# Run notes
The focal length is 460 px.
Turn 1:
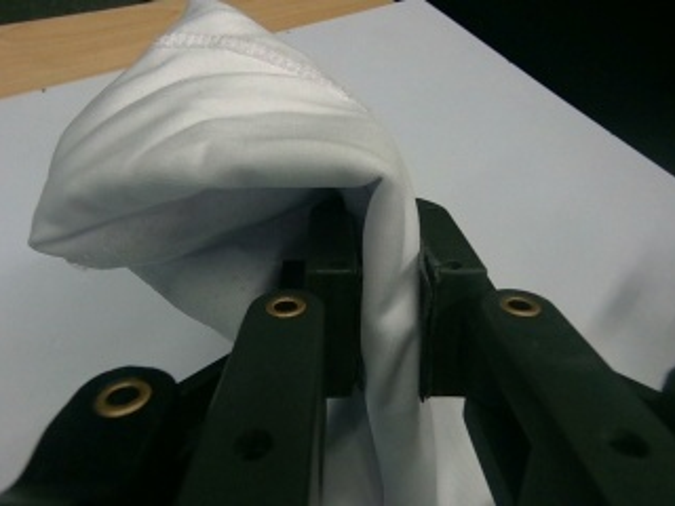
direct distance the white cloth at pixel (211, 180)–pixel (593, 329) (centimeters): 28.4
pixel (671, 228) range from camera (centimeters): 37.3
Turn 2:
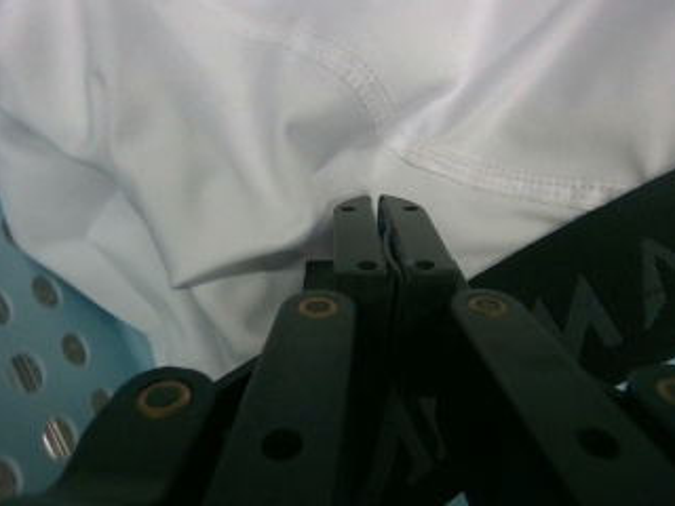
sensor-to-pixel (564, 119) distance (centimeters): 12.8
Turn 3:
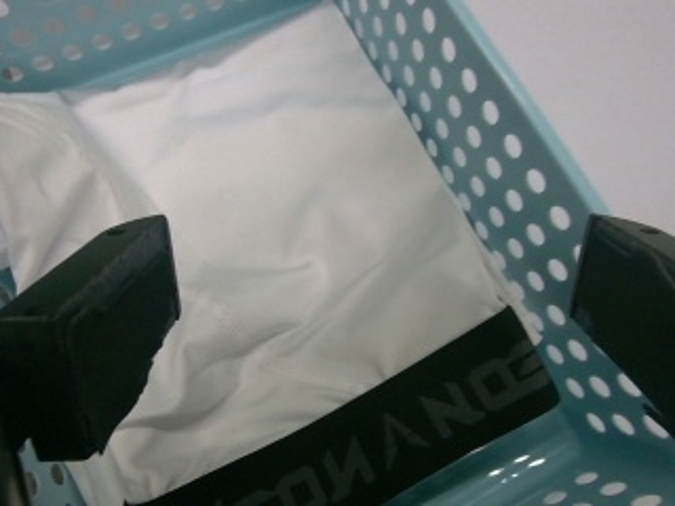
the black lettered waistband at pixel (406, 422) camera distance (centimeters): 19.4
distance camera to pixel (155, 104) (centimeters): 23.7
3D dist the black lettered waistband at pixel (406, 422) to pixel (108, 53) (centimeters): 22.5
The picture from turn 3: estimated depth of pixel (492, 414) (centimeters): 19.5
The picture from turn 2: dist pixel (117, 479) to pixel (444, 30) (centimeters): 12.7
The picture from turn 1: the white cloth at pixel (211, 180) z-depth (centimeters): 8.1
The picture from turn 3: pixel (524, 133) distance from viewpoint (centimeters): 15.6
